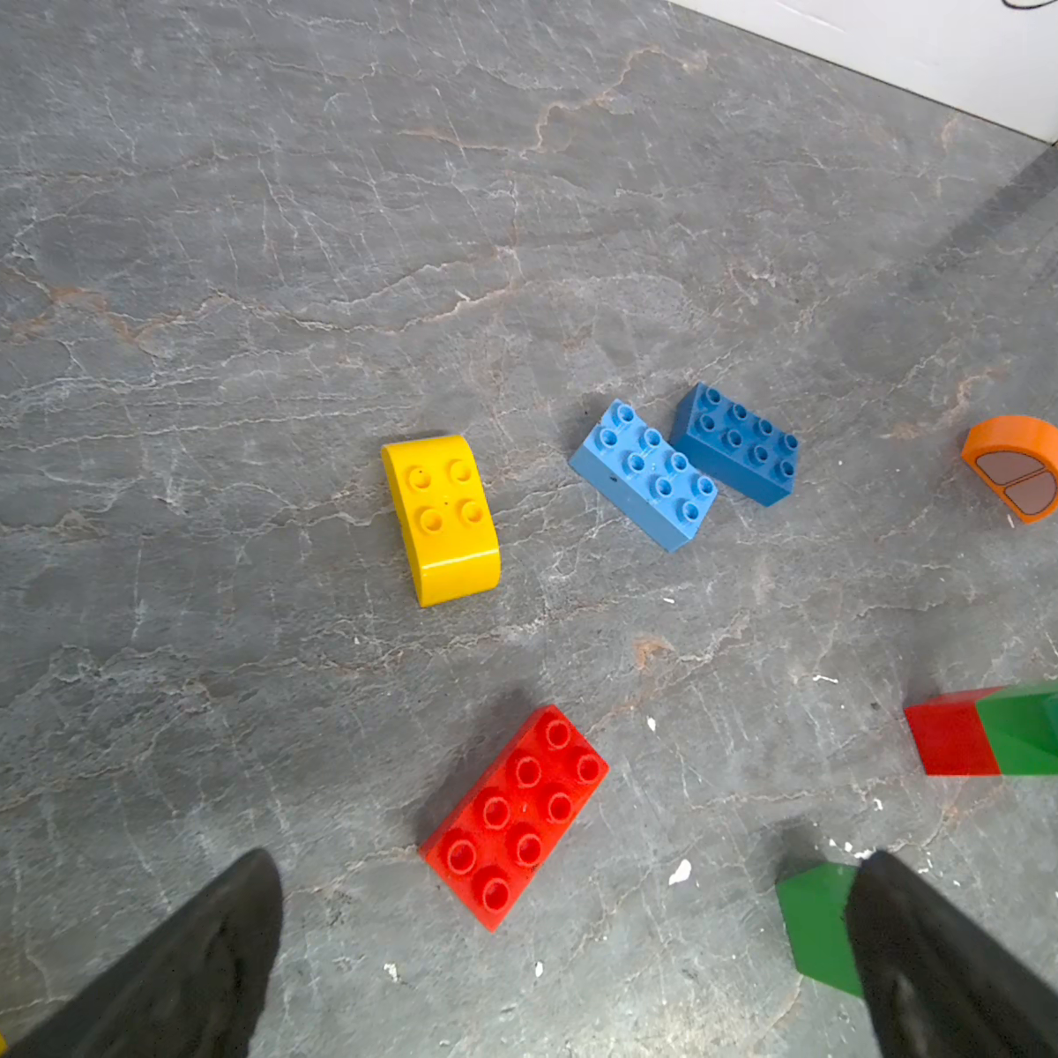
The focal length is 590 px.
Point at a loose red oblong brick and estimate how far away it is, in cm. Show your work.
Location: (516, 814)
Opposite edges: (478, 781), (555, 846)
Apparent size = √((555 − 478)² + (846 − 781)²) = 101 px
Physical size ≈ 3.4 cm
Distance from the camera = focal length × physical size / apparent size = 590 × 3.4 / 101 = 19.9 cm
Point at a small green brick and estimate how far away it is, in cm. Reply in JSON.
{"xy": [815, 926], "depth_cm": 22.9}
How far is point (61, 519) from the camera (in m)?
0.19
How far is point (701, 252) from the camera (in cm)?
35.6
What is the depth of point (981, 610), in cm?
35.3
